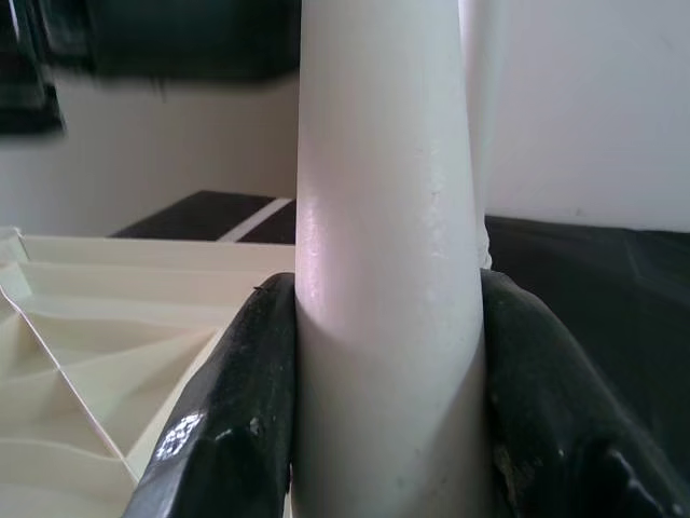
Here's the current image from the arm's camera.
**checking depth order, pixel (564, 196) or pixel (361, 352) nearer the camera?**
Pixel (361, 352)

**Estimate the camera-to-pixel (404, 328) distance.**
Around 6.6 centimetres

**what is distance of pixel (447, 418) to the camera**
Around 6.5 centimetres

